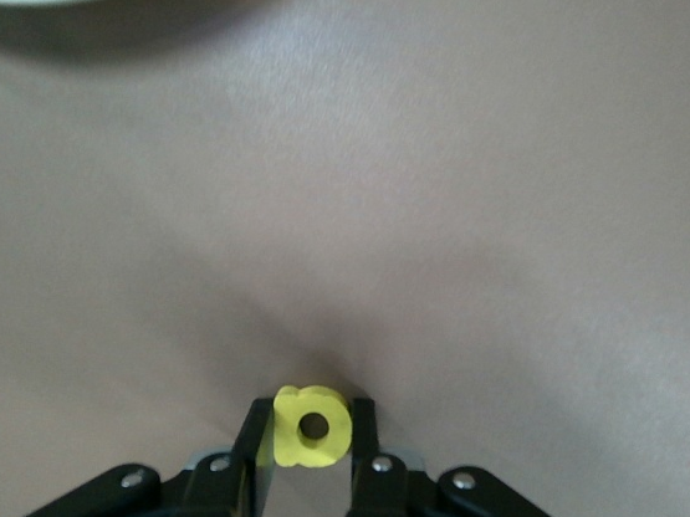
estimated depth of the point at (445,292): 6.0 inches
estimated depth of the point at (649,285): 5.9 inches
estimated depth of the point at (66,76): 5.9 inches
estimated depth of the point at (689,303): 5.9 inches
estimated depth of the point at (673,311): 5.9 inches
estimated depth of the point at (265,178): 6.0 inches
